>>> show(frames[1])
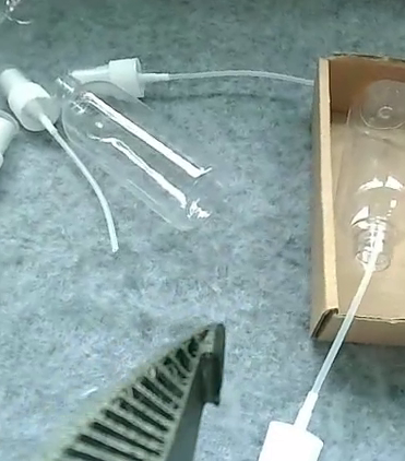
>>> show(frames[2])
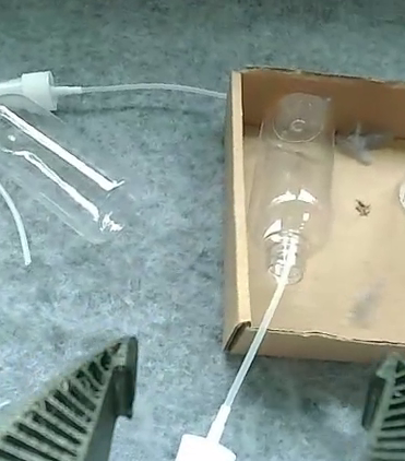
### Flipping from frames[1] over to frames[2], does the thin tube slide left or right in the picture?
left

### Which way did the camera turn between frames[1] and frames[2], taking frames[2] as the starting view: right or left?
left

